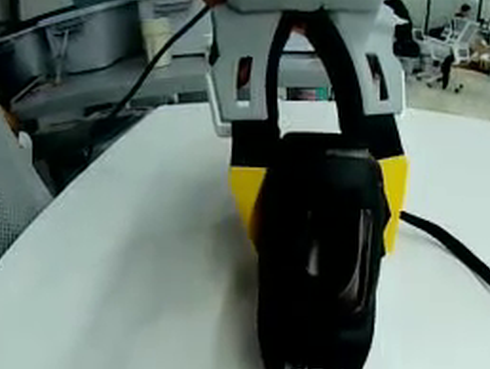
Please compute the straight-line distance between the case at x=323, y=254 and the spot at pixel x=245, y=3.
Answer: Just about 122 millimetres.
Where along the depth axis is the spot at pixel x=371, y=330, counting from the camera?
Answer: Around 137 millimetres.
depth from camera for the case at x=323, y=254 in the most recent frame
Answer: Estimated at 131 millimetres.
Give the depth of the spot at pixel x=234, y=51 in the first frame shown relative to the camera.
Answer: 193 millimetres from the camera.
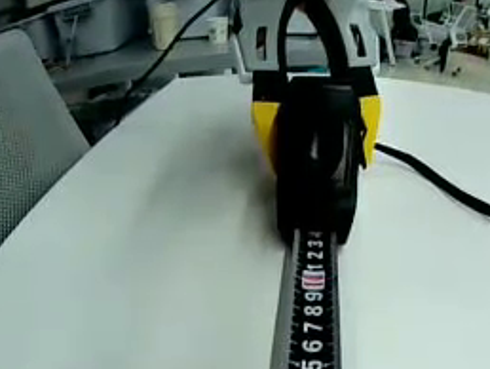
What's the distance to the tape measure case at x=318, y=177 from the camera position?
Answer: The depth is 206 millimetres.
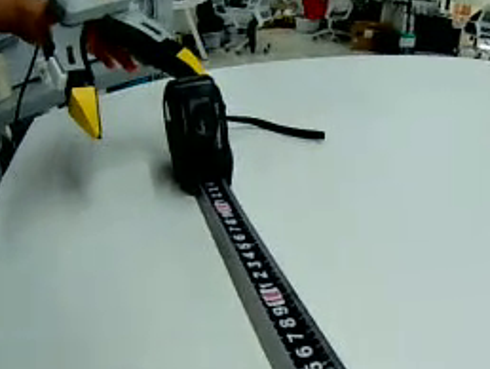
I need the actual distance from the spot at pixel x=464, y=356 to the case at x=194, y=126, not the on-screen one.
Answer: Close to 243 millimetres.
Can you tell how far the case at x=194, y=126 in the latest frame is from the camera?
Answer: I'd say 309 millimetres.
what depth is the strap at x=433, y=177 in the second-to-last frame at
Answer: Somewhere near 287 millimetres.
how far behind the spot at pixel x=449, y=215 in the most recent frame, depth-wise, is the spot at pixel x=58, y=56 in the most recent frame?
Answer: Approximately 56 millimetres.
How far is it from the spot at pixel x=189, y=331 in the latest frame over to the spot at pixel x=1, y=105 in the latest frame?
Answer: That's roughly 1210 millimetres.
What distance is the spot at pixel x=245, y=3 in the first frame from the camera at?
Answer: 178 millimetres from the camera.
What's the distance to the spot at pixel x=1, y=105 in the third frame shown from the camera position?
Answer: Maybe 1092 millimetres.
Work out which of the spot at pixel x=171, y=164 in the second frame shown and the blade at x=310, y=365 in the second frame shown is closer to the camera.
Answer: It looks like the blade at x=310, y=365 in the second frame shown is nearer.
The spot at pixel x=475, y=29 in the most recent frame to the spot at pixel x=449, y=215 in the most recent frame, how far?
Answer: Best guess: 5512 millimetres.
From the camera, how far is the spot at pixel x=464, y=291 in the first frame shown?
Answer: Roughly 191 millimetres from the viewpoint.
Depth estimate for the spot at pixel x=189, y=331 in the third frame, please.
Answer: 204 millimetres, roughly.
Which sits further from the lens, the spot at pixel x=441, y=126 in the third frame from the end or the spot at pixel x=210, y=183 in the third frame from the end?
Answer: That's the spot at pixel x=441, y=126 in the third frame from the end.
